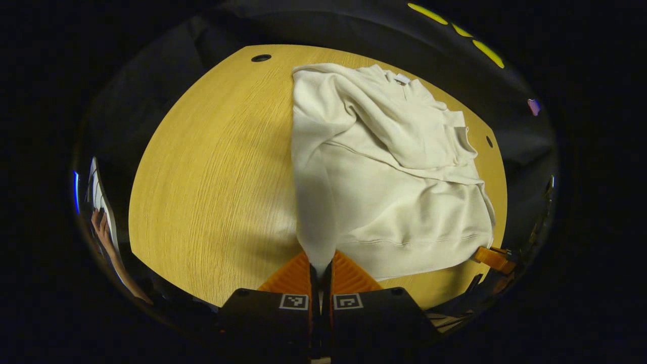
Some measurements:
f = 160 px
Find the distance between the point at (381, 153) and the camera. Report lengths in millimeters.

165

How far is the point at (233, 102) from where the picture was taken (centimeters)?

16

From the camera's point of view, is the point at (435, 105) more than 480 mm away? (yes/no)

no

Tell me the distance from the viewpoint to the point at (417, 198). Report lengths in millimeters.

162

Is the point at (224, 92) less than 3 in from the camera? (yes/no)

no

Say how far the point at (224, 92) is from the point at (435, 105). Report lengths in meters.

0.33

